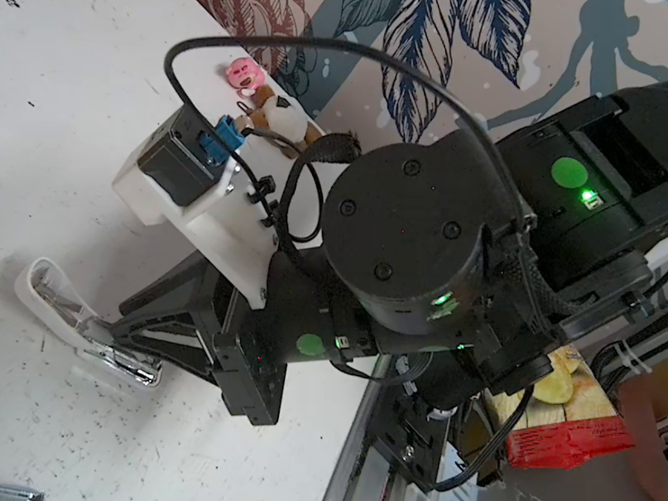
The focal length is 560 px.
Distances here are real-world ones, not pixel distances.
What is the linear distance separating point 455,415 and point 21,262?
0.41 m

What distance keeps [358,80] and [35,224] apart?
50.4 centimetres

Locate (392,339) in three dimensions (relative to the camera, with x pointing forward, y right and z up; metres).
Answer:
(0.267, 0.025, -0.038)

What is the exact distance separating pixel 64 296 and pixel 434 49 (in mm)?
547

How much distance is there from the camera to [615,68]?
66.5 cm

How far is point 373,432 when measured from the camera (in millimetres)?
469

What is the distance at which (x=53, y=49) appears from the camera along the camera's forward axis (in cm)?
48.0

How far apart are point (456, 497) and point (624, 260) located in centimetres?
31.3

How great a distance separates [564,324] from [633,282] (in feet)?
0.10

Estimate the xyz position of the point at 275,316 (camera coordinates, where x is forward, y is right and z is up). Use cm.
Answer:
(28.1, -3.1, -3.0)

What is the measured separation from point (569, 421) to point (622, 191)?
1.413ft

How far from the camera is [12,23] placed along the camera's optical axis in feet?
1.51

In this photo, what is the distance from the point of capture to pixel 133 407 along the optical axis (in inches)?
13.52

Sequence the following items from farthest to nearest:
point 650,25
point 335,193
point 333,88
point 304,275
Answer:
point 333,88
point 650,25
point 304,275
point 335,193

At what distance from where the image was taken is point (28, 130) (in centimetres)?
40.7

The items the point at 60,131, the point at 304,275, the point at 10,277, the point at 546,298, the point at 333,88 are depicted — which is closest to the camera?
the point at 546,298

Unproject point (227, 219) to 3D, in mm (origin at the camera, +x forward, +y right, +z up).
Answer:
(260, -52, 14)

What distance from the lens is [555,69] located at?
2.239 feet

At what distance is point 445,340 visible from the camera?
263 millimetres

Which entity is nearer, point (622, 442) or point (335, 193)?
point (335, 193)

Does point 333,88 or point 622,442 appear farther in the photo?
point 333,88

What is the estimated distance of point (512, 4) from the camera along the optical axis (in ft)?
2.18

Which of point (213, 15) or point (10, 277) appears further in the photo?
point (213, 15)
